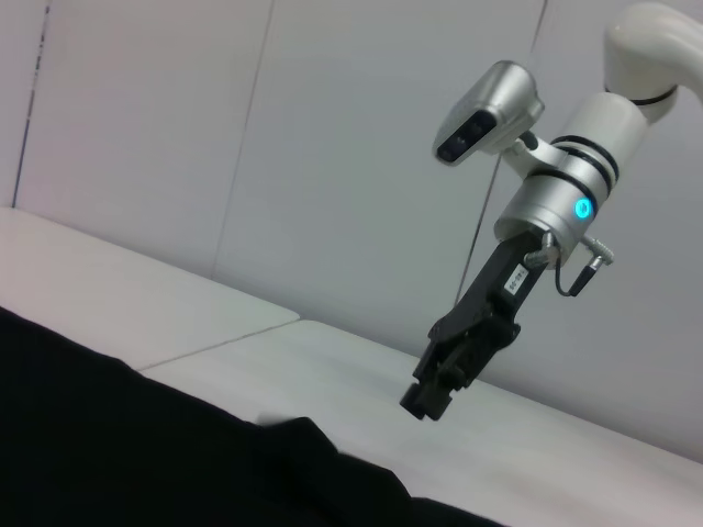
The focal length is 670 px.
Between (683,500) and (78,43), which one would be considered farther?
(78,43)

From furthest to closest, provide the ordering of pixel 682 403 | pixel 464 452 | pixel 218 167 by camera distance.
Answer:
pixel 218 167 > pixel 682 403 > pixel 464 452

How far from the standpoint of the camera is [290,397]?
65.5 cm

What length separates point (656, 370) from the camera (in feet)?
2.76

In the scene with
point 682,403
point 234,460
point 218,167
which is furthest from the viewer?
point 218,167

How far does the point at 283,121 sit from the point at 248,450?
0.57 meters

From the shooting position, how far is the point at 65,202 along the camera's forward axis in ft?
3.60

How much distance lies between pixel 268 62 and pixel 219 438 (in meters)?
0.62

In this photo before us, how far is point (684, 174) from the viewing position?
813mm

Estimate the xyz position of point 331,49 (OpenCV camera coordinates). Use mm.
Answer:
(-17, -303, 935)

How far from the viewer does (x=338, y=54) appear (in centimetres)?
93.2

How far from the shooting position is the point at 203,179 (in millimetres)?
1024

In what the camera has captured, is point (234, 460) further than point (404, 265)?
No

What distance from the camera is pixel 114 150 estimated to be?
1.06 metres

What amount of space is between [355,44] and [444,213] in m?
0.26

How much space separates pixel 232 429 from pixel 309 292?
0.46 m

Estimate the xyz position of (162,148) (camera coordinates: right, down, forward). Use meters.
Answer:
(-0.280, -0.184, 1.037)

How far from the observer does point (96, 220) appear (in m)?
1.09

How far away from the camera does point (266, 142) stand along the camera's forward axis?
0.98 metres

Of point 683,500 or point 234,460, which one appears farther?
point 683,500

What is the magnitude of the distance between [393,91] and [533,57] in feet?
0.60

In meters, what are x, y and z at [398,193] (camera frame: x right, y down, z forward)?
(0.076, -0.103, 0.928)

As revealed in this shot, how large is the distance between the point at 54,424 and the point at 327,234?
0.54 metres
